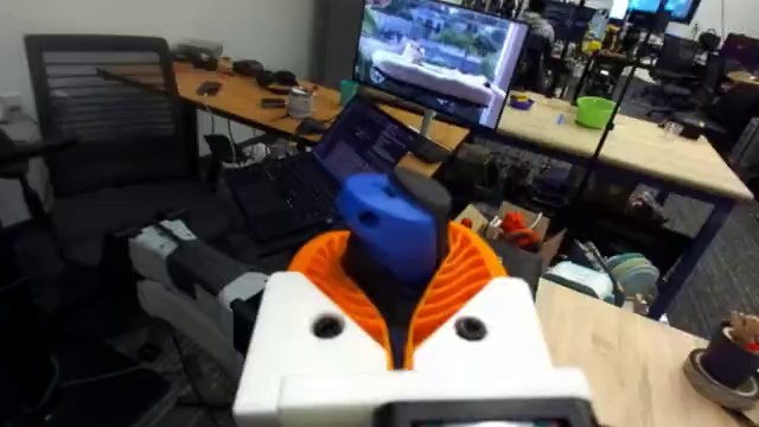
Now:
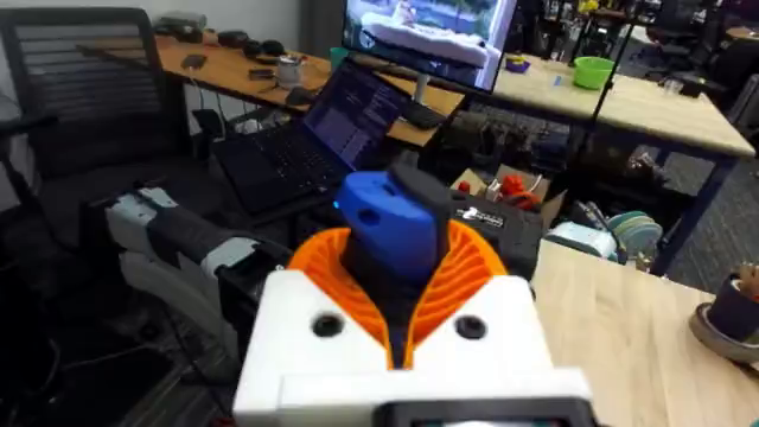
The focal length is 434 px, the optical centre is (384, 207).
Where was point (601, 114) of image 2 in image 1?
[602, 153]
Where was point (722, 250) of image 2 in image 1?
[722, 292]
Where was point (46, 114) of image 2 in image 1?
[69, 137]
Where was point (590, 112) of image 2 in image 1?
[591, 150]
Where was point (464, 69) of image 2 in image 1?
[469, 107]
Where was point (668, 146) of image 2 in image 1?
[667, 186]
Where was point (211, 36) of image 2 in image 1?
[226, 64]
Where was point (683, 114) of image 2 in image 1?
[683, 155]
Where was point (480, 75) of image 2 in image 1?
[485, 113]
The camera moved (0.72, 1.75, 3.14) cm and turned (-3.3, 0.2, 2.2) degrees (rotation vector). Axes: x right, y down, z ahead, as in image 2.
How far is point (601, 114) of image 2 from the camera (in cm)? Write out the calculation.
Match in image 1: (602, 153)
Lens distortion: small
With the camera's turn undone = (602, 153) rotated by (3.3, -0.2, -2.2) degrees = (599, 119)
Disparity in y = 119 − 114 = 5 px, too small to triangulate
Depth ≈ 182.8 cm
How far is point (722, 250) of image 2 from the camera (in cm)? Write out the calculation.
Match in image 1: (722, 292)
Lens distortion: small
With the camera's turn undone = (722, 292) rotated by (3.3, -0.2, -2.2) degrees = (719, 253)
Disparity in x = 719 − 722 = -3 px, too small to triangulate
Depth ≈ 229.8 cm
